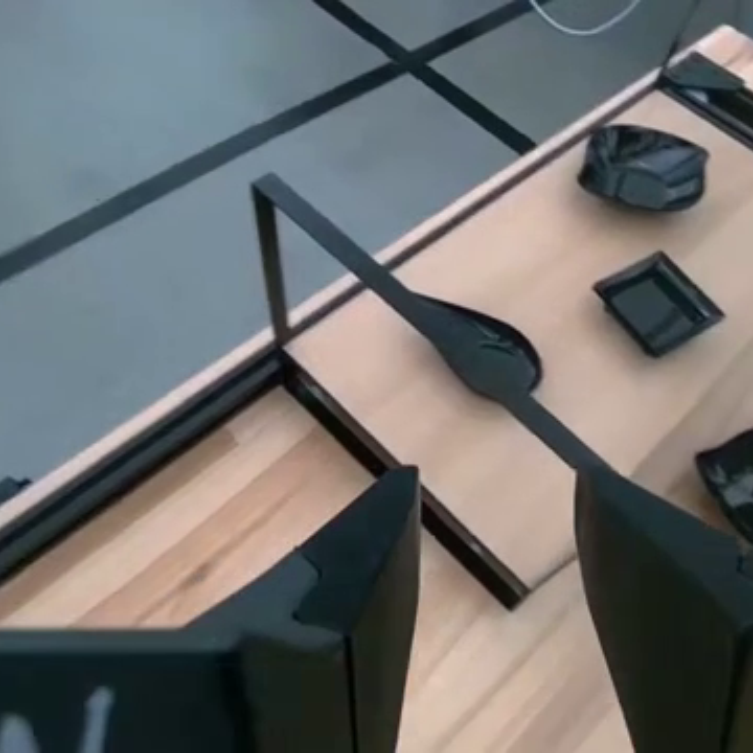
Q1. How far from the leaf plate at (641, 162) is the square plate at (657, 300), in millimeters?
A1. The square plate at (657, 300) and the leaf plate at (641, 162) sit about 104 millimeters from each other.

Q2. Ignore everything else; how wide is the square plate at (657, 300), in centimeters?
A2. The real-world width of the square plate at (657, 300) is close to 6.0 centimeters.

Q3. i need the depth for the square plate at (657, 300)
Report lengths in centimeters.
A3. From the lens, the square plate at (657, 300) is about 43.7 centimeters away.

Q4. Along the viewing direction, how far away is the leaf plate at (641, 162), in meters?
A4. Looking through the camera, the leaf plate at (641, 162) is about 0.467 meters away.

